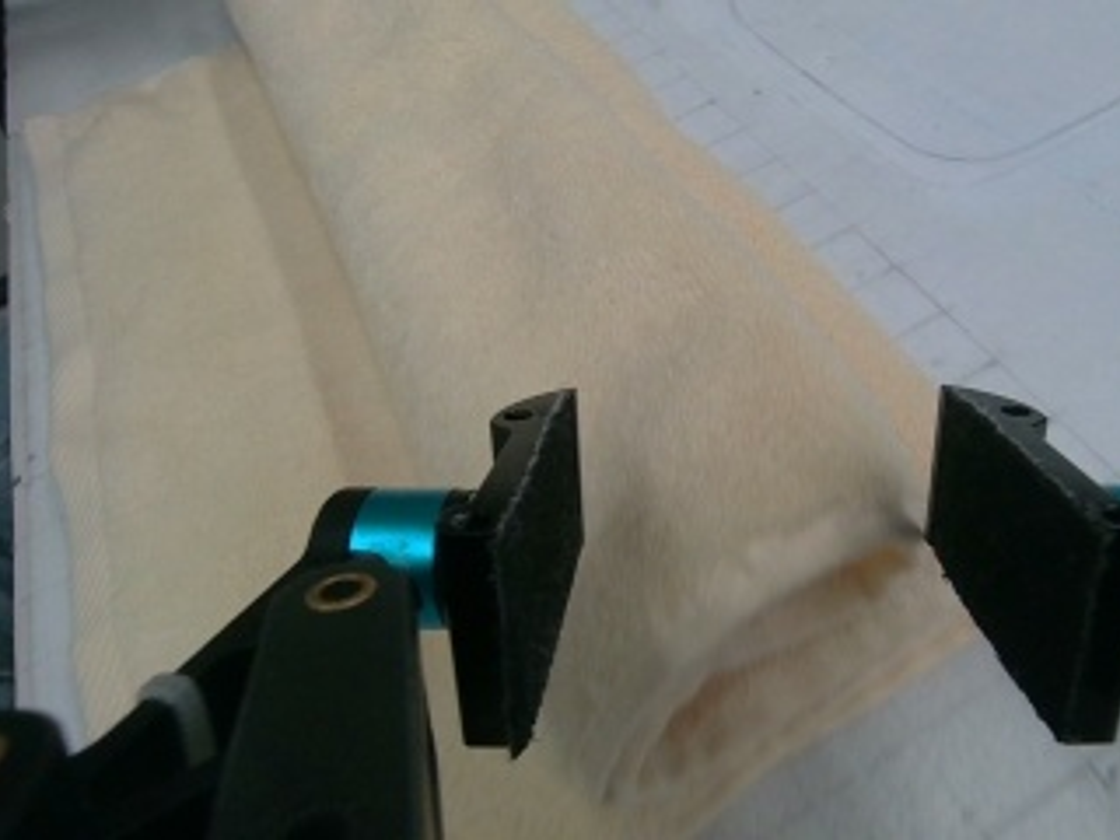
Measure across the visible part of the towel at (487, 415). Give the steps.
True size ≈ 24.0 cm
Endpoints: (53, 449), (929, 382)
Size in the image = √((929 - 53)² + (449 - 382)²) = 879 px
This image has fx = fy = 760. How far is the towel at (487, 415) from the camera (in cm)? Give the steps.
Distance from the camera = focal length · true size / size in the image = 760 · 24.0 / 879 = 20.8 cm
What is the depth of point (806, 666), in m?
0.13
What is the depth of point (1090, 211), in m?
0.21
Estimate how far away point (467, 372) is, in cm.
16.8
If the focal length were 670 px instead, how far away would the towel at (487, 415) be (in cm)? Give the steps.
Distance from the camera = focal length · true size / size in the image = 670 · 24.0 / 879 = 18.3 cm
